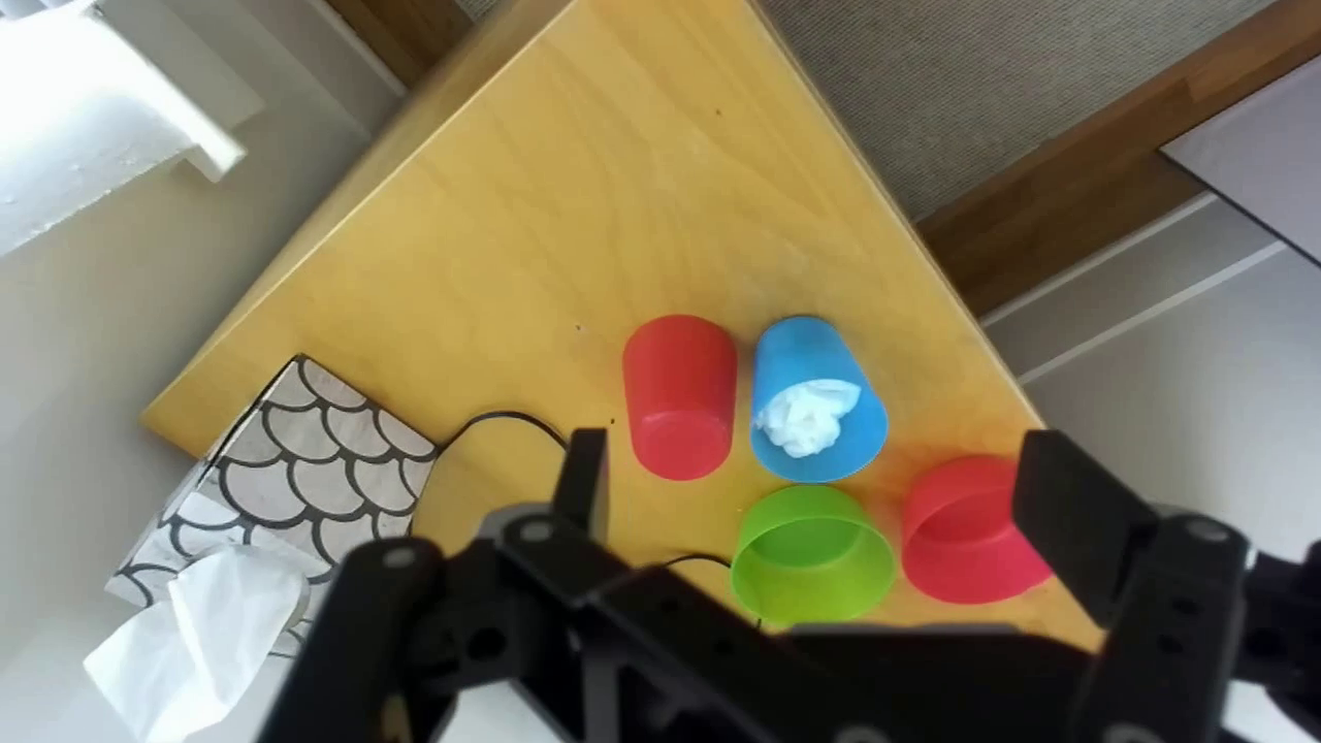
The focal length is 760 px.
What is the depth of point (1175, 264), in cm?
117.4
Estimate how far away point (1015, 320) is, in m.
1.311
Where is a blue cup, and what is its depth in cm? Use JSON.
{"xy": [800, 346], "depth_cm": 43.3}
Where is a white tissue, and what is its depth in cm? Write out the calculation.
Position in the image: (222, 624)
Edge pixels: (166, 587), (252, 680)
Size in pixels = sqrt((252 - 166)**2 + (680 - 587)**2) = 127 px
Actual size ~ 6.3 cm
Depth = focal length * actual size / size in pixels = 760 * 6.3 / 127 = 37.7 cm
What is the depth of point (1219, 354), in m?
1.041
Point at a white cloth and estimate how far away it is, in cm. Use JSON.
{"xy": [808, 418], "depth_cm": 44.7}
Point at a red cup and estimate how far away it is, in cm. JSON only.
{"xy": [681, 377], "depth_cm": 43.0}
